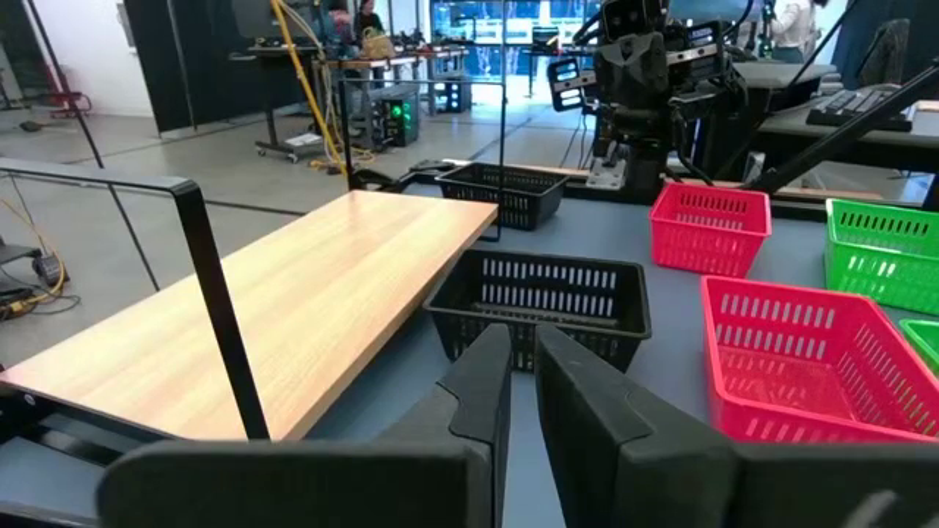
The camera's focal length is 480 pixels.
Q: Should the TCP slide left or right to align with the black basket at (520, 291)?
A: right
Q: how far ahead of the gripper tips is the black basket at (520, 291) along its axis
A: 30.0 cm
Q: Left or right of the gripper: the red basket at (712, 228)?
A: right
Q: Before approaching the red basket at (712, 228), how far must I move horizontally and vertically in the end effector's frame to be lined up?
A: 22.9 cm to the right / 6.9 cm down
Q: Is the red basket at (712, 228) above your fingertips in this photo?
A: yes
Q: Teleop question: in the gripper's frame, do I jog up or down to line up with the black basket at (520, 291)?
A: down
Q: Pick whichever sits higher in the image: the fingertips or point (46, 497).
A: the fingertips
